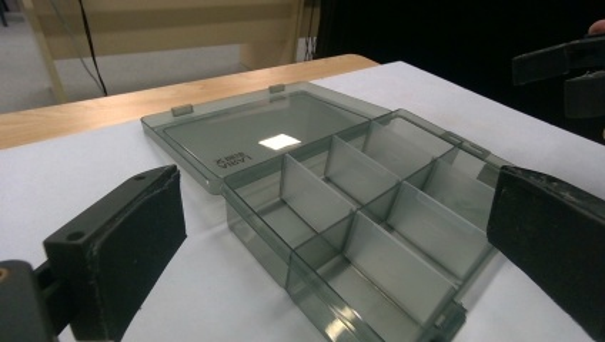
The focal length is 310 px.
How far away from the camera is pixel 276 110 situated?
33.9 cm

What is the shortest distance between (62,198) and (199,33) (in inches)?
55.99

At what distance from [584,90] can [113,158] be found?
0.325 metres

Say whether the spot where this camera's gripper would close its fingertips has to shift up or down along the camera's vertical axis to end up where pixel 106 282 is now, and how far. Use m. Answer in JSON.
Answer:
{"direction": "down", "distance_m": 0.019}

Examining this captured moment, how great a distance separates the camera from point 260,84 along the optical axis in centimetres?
44.9

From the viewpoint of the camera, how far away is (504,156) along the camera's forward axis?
336 mm

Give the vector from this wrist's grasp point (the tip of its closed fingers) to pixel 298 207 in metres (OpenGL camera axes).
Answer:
(-0.012, -0.024, -0.108)

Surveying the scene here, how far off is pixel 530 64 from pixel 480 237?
0.177m

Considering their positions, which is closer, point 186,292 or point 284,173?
point 186,292

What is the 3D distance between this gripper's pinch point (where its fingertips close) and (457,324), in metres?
0.096

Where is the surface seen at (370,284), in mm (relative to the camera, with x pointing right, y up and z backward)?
(41, -69, -187)

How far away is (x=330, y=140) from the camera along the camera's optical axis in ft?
0.783

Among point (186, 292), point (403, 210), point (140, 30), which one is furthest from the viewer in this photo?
point (140, 30)

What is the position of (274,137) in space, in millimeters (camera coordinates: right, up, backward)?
(-27, 32, -298)

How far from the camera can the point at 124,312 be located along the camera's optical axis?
0.065m

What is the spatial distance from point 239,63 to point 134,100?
2016 mm

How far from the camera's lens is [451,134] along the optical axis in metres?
0.270

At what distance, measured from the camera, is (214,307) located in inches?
6.49

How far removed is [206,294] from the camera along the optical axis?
0.557ft

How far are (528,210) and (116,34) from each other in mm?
1522

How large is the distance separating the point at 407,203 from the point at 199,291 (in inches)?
5.51

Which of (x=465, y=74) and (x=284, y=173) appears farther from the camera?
(x=465, y=74)

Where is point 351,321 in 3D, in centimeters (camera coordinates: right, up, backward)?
(2.0, -6.2, -12.7)

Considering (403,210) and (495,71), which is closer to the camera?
(403,210)

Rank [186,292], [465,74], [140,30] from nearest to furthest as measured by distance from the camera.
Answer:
[186,292] < [465,74] < [140,30]

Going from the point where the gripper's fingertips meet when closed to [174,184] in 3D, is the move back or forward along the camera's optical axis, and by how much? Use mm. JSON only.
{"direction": "back", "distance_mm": 26}

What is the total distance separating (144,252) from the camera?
7.1 cm
